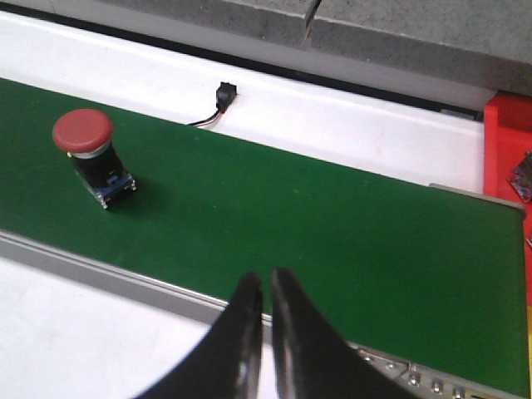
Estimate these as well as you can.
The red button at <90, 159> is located 8.0 in from the end effector's fingertips.
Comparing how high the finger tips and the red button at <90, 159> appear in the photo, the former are lower.
